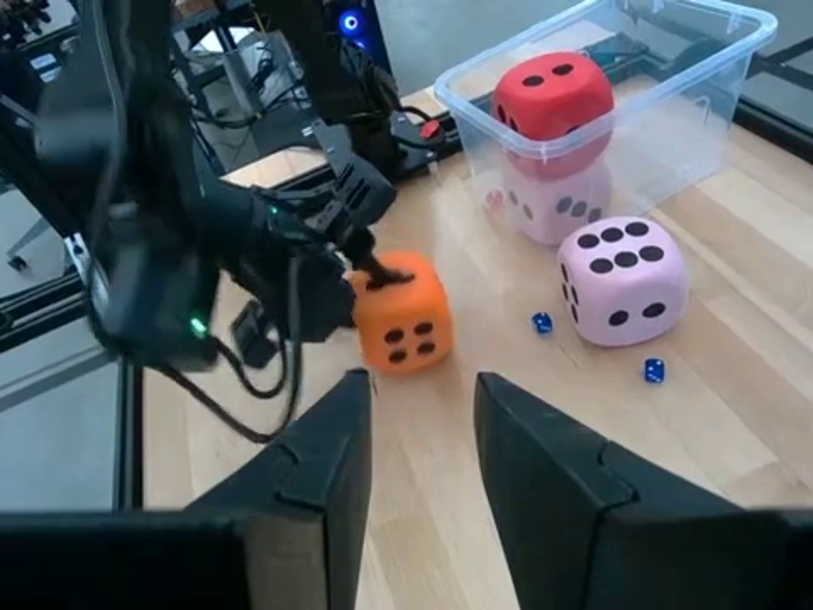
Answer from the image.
you're the gripper. is the red die at [554, 92] less than 20 centimetres from your fingertips?
Nope.

you're the gripper. is the dice at [403, 322] less than 60 centimetres from your fingertips?
Yep.

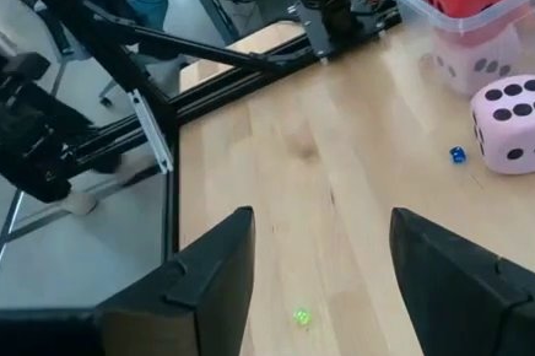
you're the gripper. is the small blue die at [457, 152] less than 30 centimetres from your fingertips?
Nope.

you're the gripper. is the pink die at [522, 116] less than 60 centimetres from your fingertips?
Yep.

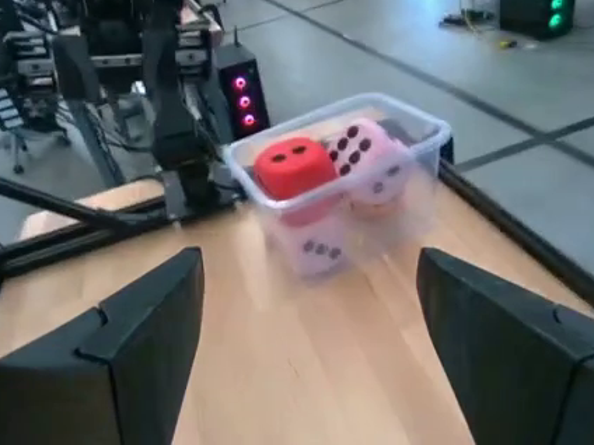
you're the gripper. is the pink die at [367, 153] less than 30 centimetres from your fingertips?
Nope.

you're the gripper. is the red die at [293, 165] less than 20 centimetres from your fingertips?
Nope.

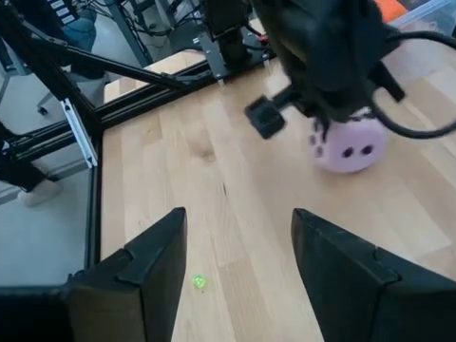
you're the gripper. is the pink die less than 70 centimetres from your fingertips?
Yep.

